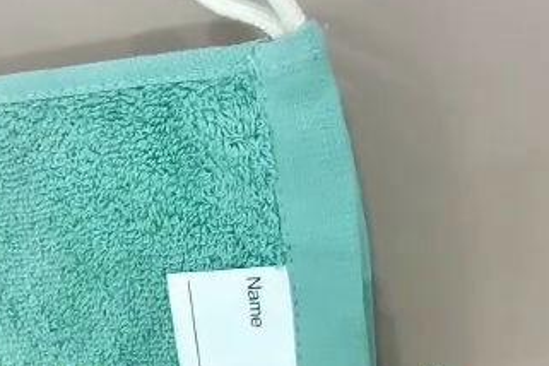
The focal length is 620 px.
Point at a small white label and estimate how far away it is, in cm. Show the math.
Position in the image: (231, 313)
Edges: (177, 335), (292, 326)
Span in the image = √((292 - 177)² + (335 - 326)²) = 115 px
Real span ≈ 3.0 cm
Distance from the camera = focal length · real span / span in the image = 620 · 3.0 / 115 = 16.2 cm
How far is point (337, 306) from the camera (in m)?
0.146
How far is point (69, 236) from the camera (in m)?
0.159
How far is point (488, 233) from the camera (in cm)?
15.2
